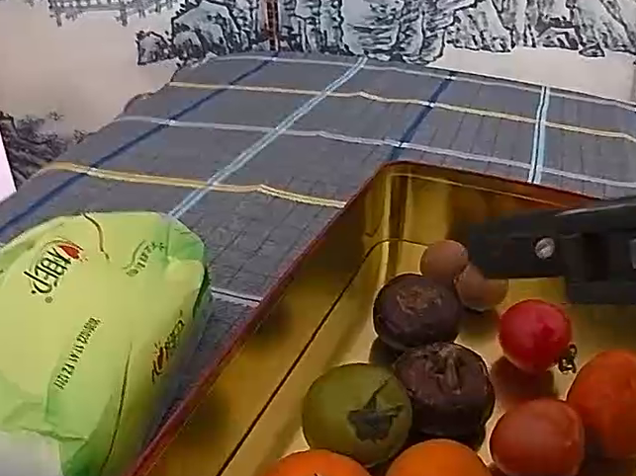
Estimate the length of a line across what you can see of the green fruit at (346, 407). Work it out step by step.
Actual size ≈ 3.7 cm
Opposite edges: (305, 394), (409, 428)
Size in pixels = sqrt((409 - 305)^2 + (428 - 394)^2) = 109 px
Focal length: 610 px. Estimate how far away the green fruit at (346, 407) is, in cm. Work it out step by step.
Depth = focal length * actual size / size in pixels = 610 * 3.7 / 109 = 20.7 cm
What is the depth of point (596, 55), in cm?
63.6
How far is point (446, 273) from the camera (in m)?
0.277
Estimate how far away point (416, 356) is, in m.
0.216
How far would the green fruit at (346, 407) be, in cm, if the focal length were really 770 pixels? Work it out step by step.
Depth = focal length * actual size / size in pixels = 770 * 3.7 / 109 = 26.1 cm
